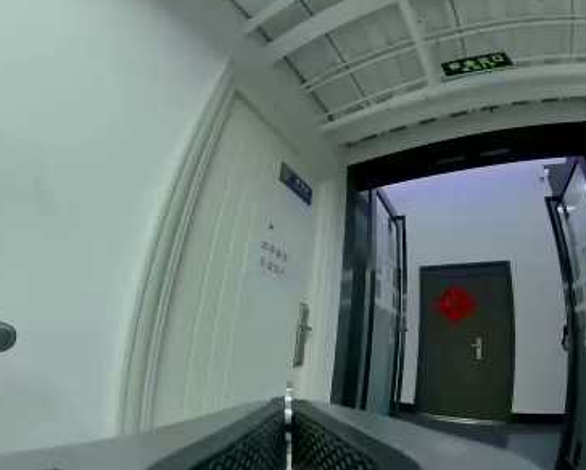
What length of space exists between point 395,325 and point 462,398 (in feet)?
7.104

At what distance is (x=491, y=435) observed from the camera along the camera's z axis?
5.780 feet

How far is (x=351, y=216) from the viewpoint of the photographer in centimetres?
184.4

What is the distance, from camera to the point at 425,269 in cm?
380.3

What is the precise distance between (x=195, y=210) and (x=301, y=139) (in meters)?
0.982

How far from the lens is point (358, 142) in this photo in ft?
7.128

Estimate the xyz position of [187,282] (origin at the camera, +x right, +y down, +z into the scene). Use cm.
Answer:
(-36.1, 15.3, 77.8)

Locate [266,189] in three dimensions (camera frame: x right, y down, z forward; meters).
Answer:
(-0.132, -0.231, 1.229)

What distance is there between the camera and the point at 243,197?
1.090 m

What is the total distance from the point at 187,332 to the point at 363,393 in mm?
1241

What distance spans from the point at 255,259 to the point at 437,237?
12.862 ft

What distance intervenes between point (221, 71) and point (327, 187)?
0.978 meters

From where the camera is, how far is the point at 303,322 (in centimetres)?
125.5

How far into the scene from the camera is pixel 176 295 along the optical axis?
730mm

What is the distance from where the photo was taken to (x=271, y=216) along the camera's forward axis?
121.8 centimetres

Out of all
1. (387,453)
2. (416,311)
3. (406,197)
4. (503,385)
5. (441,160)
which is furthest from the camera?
(406,197)

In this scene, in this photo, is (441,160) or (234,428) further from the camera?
(441,160)

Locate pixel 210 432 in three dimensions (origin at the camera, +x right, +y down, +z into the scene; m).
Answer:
(-0.028, 0.065, 0.062)

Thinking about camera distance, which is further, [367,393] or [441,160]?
[441,160]

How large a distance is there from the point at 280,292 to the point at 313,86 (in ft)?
4.901

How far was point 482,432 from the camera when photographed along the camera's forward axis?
1.914m

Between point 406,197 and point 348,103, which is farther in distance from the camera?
point 406,197

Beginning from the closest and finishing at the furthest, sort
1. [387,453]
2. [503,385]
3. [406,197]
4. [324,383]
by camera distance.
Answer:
[387,453]
[324,383]
[503,385]
[406,197]
